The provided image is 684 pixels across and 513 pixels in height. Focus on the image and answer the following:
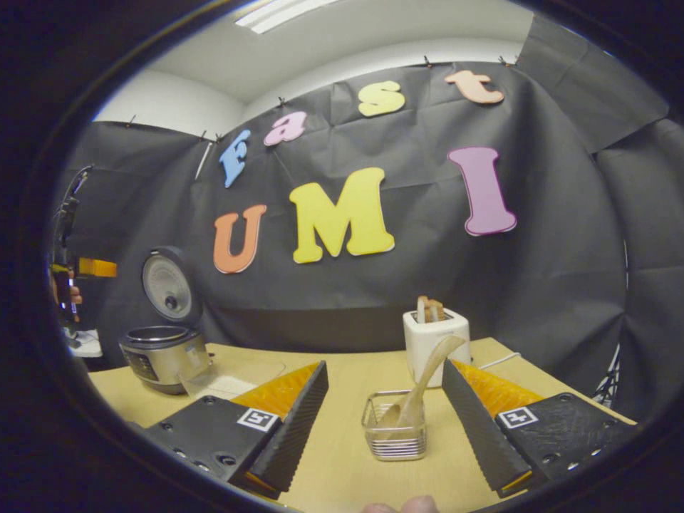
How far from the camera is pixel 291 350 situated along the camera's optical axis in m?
0.807

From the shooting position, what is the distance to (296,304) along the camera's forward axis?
77.7 centimetres

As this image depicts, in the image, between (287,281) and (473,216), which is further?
(287,281)

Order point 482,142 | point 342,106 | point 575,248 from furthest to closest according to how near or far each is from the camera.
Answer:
point 342,106
point 482,142
point 575,248

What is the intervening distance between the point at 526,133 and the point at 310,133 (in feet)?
2.772

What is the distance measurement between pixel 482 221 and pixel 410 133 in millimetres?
439

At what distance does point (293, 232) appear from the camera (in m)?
0.821

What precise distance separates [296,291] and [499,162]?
81.4 centimetres

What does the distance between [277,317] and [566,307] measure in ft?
3.235

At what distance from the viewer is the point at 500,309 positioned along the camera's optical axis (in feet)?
1.888

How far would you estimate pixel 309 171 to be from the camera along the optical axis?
83.4 centimetres

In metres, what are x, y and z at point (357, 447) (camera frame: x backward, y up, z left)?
(-0.232, -0.314, -0.006)

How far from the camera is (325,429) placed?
288mm

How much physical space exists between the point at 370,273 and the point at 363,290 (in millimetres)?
64

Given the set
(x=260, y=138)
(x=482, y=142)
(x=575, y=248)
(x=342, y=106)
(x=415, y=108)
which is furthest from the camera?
(x=260, y=138)

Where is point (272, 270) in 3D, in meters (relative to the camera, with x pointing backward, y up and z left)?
(-0.832, -0.052, 0.255)

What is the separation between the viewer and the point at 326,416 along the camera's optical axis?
335mm

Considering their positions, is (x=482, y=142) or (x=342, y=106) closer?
(x=482, y=142)

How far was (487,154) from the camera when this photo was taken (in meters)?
0.557

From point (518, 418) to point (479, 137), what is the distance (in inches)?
32.74

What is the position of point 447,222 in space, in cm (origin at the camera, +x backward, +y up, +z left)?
(-60.2, 11.4, -28.9)

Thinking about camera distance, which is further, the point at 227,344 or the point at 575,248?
the point at 227,344

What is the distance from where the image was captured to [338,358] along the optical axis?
2.282 feet
